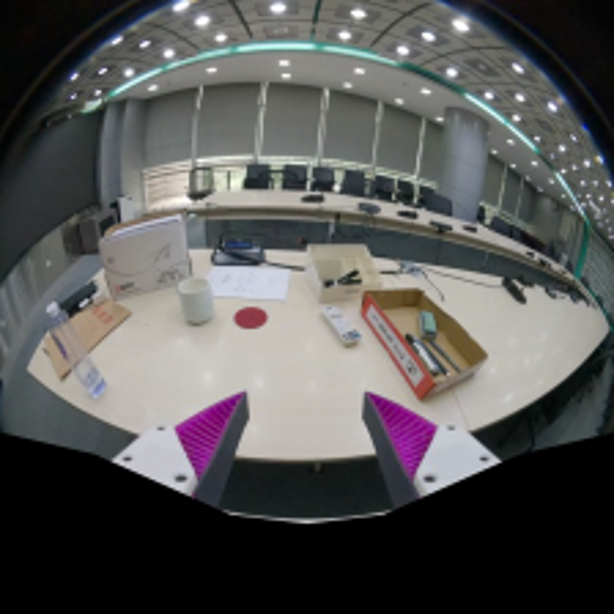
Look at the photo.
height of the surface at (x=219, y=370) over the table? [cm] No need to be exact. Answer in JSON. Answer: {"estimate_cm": 0}
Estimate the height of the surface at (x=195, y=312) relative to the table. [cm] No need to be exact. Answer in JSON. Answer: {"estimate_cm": 4}
